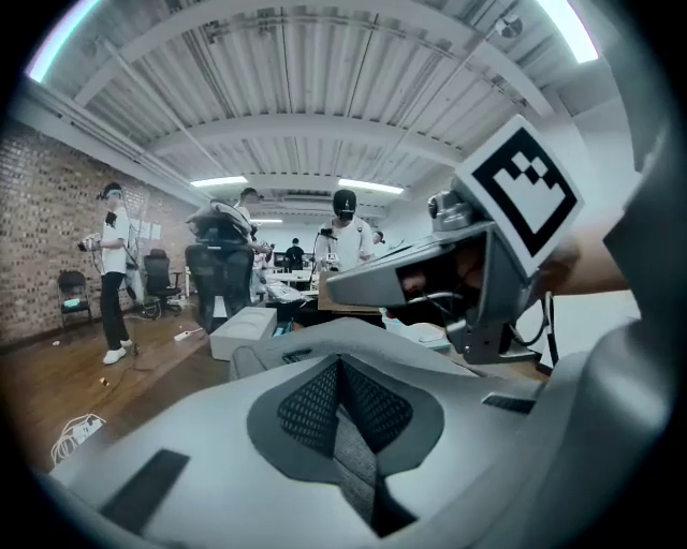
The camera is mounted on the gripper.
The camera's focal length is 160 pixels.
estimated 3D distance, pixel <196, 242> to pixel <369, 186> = 2.7 m.
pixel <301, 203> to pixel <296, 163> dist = 1.4 m.
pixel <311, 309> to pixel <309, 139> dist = 2.9 m.
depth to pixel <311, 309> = 0.5 m.
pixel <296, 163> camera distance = 2.9 m.
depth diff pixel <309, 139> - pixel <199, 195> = -0.8 m.
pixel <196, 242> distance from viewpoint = 0.9 m.
